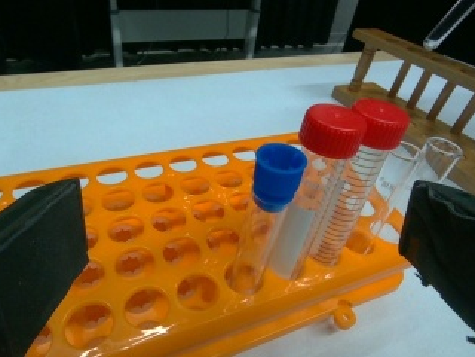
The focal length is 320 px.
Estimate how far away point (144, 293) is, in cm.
13.9
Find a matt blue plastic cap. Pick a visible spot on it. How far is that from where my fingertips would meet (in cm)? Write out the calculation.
Where the fingertips would meet: at (239, 200), depth ≈ 11.4 cm
Matt blue plastic cap: at (281, 159), depth ≈ 10.5 cm
Ahead = object depth − fingertip depth = 10.5 − 11.4 = -0.9 cm
Right of the fingertips ≈ 1.3 cm
Down from the fingertips ≈ -1.4 cm
Total distance = √(ahead² + right² + down²) = √((-0.9)² + 1.3² + (-1.4)²) = 2.1 cm
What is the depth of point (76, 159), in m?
0.28
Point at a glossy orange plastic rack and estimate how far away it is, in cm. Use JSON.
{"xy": [152, 304], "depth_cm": 13.9}
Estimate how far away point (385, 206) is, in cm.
15.6
